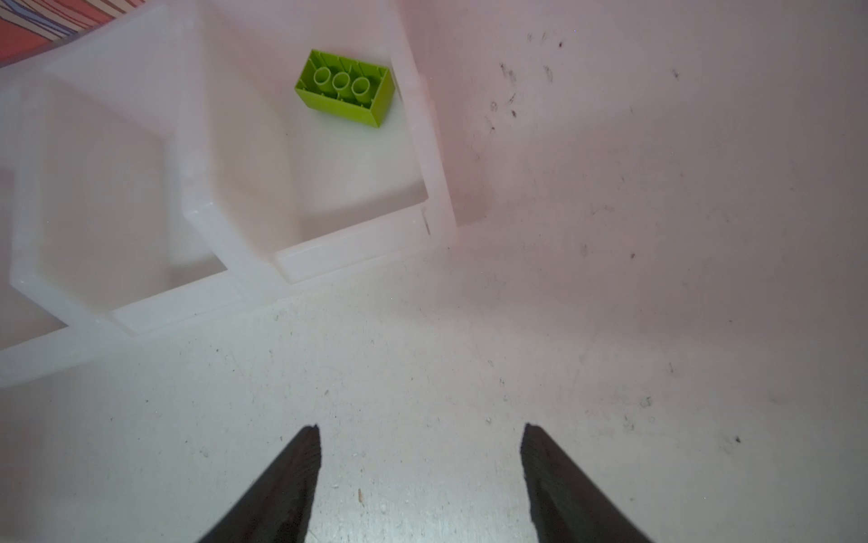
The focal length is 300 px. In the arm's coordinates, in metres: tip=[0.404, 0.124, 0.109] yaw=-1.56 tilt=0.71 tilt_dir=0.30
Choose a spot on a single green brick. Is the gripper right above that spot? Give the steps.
Single green brick: pixel (345, 89)
Going straight down, the gripper lands at: (451, 391)
Offset right in the picture ≈ -0.064 m
Offset up in the picture ≈ 0.188 m
Picture right, in the arm's axes = (cos(yaw), sin(yaw)) = (cos(-1.56), sin(-1.56)) = (0.011, -1.000)
Picture up, in the arm's axes = (-sin(yaw), cos(yaw)) = (1.000, 0.011)
Move = offset right * picture right + offset up * picture up = -0.064 * (0.011, -1.000) + 0.188 * (1.000, 0.011) = (0.187, 0.066) m
Goal = tip + move = (0.404, 0.124) + (0.187, 0.066) = (0.591, 0.190) m
Length of the move = sqrt(0.187^2 + 0.066^2) = 0.198 m
Lined up (within 0.02 m)? 0.198 >= 0.02, so no
